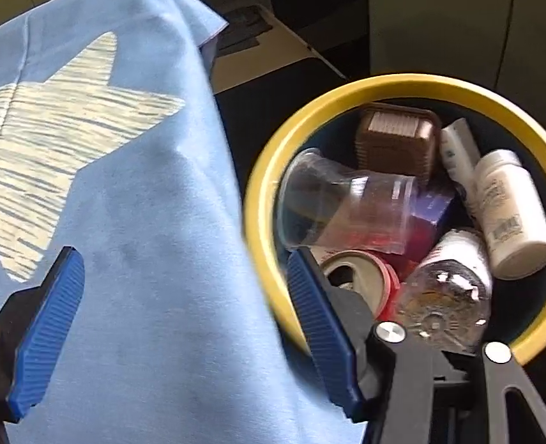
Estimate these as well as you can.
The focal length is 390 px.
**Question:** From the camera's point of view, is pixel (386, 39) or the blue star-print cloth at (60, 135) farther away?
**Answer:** Pixel (386, 39) is more distant.

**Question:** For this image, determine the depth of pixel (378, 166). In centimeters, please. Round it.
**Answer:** Pixel (378, 166) sits about 29cm away.

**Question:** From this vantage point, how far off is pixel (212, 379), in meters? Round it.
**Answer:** That's 0.15m.

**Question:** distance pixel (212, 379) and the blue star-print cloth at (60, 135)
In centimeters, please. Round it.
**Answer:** Around 20cm.

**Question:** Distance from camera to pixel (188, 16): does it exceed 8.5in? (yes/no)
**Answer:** Yes

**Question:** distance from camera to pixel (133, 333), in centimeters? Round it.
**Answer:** It's about 16cm away.

